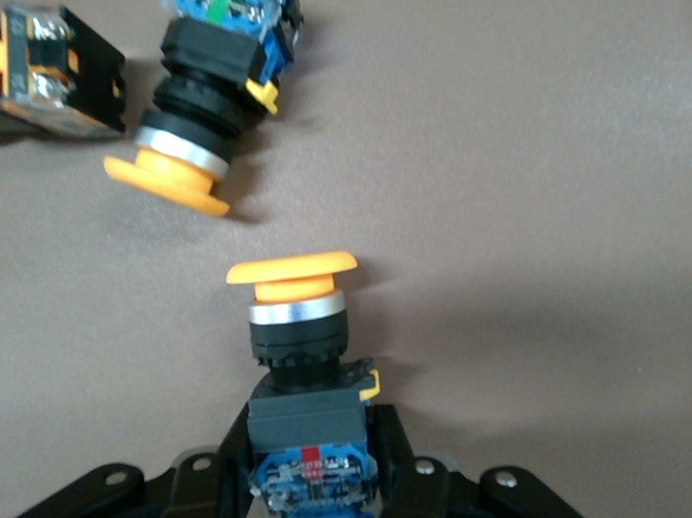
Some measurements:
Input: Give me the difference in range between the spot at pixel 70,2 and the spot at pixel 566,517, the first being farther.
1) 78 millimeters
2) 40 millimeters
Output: 1) 78 millimeters
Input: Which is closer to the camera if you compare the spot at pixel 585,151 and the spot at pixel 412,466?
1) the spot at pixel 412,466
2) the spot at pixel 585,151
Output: 1) the spot at pixel 412,466
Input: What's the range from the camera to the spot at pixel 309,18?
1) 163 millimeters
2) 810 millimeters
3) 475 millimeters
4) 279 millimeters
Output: 1) 163 millimeters
